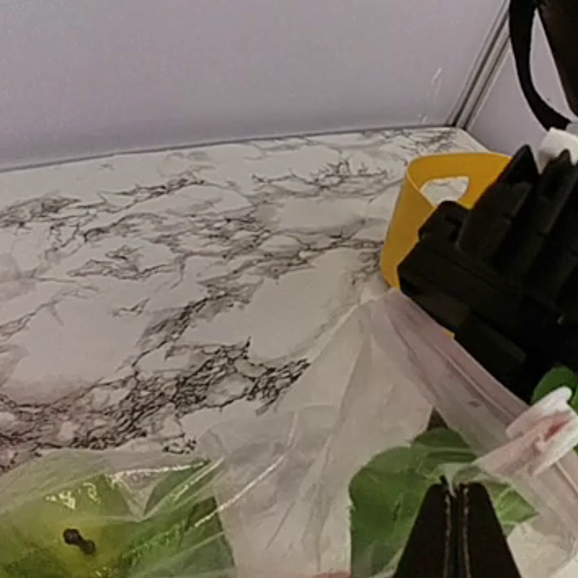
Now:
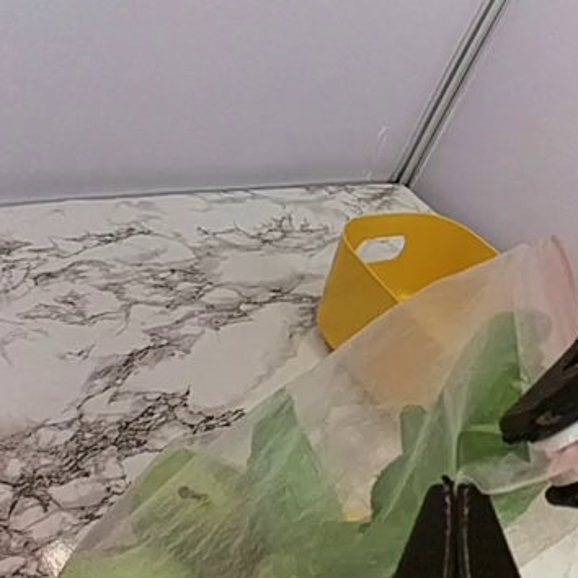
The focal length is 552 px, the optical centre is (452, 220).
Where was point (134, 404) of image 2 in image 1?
[192, 358]
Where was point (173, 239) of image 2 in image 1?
[228, 188]
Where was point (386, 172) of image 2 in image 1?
[442, 115]
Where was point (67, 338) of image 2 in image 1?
[120, 294]
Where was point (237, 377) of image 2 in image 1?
[299, 327]
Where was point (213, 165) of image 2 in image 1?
[265, 113]
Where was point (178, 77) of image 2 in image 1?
[226, 23]
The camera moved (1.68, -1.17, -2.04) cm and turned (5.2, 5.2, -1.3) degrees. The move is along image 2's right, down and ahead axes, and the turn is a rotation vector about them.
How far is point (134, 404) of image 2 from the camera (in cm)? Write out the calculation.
Same point in image 1: (192, 358)
Lens distortion: too large to triangulate
Depth by eye ≈ 36.3 cm
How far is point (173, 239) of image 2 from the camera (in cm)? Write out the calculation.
Same point in image 1: (228, 188)
Lens distortion: too large to triangulate
Depth by eye ≈ 55.8 cm
